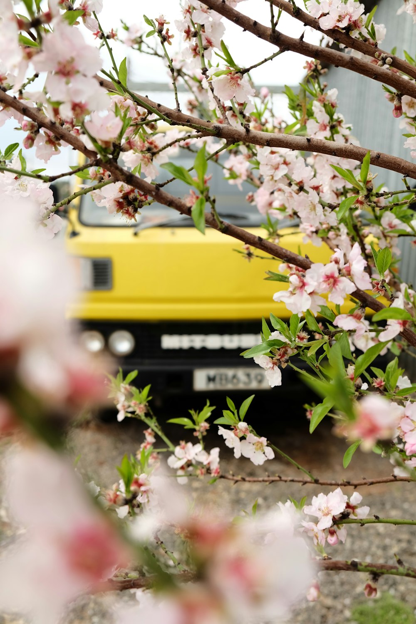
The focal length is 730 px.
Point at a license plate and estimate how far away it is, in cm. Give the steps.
Pixel: (229, 379)
Endpoints: (193, 379), (266, 379)
Apparent span = 266 − 193 = 73 px
True span ≈ 37.3 cm
Depth = focal length × true span / apparent span = 730 × 37.3 / 73 = 373.0 cm
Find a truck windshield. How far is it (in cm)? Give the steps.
Pixel: (179, 189)
Endpoints: (79, 213), (255, 189)
Apparent span = √((255 − 79)² + (213 − 189)²) = 178 px
True span ≈ 99.5 cm
Depth = focal length × true span / apparent span = 730 × 99.5 / 178 = 408.1 cm
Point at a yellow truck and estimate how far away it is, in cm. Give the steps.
Pixel: (177, 290)
Endpoints: (66, 240), (258, 328)
Apparent span = √((258 − 66)² + (328 − 240)²) = 211 px
True span ≈ 108.7 cm
Depth = focal length × true span / apparent span = 730 × 108.7 / 211 = 376.1 cm
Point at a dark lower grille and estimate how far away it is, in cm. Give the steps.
Pixel: (186, 339)
Endpoints: (83, 326), (259, 340)
Apparent span = √((259 − 83)² + (340 − 326)²) = 177 px
True span ≈ 92.2 cm
Depth = focal length × true span / apparent span = 730 × 92.2 / 177 = 380.3 cm
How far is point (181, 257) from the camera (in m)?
3.694
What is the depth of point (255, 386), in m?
3.696
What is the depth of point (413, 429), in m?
2.016
